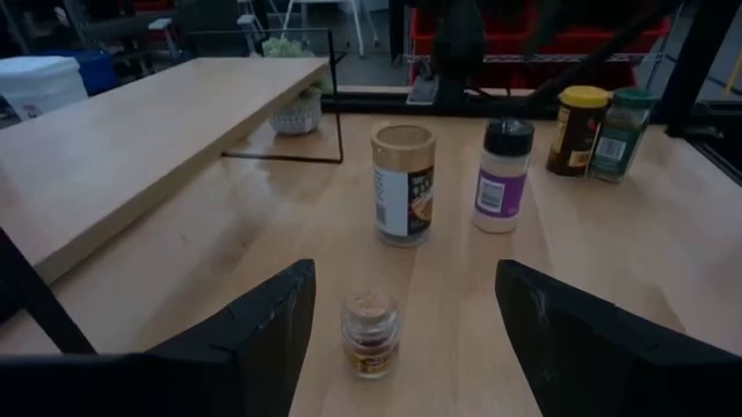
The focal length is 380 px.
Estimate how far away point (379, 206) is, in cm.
36.5
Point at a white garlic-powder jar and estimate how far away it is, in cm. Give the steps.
Location: (503, 175)
Edge pixels: (493, 232), (512, 118)
Apparent size = sqrt((512 - 493)**2 + (232 - 118)**2) = 116 px
Actual size ~ 11.5 cm
Depth = focal length * actual size / apparent size = 380 * 11.5 / 116 = 37.7 cm
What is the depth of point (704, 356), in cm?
5.6
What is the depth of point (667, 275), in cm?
33.5
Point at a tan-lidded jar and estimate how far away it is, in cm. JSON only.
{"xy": [404, 184], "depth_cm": 33.7}
